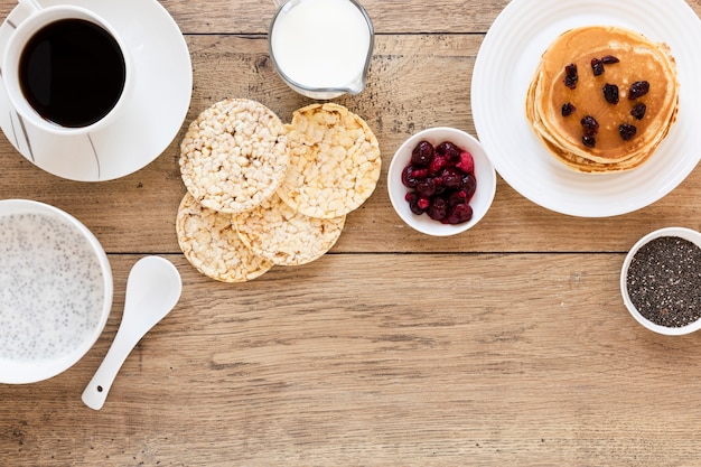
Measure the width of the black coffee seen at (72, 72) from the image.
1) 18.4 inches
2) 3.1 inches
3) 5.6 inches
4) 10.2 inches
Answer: 2
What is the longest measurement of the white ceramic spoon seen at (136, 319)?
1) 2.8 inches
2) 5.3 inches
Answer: 2
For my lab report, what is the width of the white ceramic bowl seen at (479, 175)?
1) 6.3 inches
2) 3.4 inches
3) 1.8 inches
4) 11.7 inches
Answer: 2
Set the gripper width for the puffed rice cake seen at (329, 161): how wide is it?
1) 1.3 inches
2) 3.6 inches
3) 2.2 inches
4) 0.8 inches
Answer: 2
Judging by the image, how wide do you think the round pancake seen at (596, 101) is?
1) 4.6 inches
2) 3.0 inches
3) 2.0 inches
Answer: 1
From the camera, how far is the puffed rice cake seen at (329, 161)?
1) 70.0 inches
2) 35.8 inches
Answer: 2
